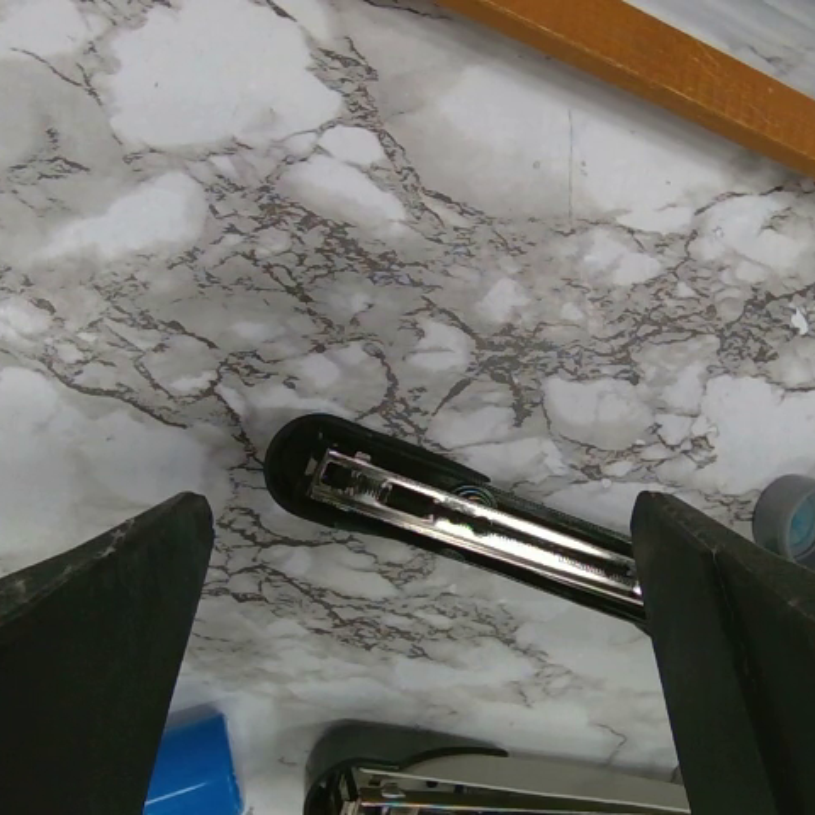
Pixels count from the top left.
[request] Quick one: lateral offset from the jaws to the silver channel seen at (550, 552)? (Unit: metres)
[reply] 0.033 m to the right
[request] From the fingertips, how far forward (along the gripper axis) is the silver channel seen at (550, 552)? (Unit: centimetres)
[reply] around 2.3 cm
